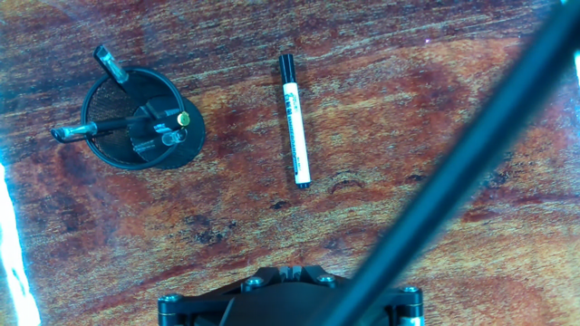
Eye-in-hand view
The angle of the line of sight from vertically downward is 3°.
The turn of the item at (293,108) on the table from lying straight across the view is 83°.
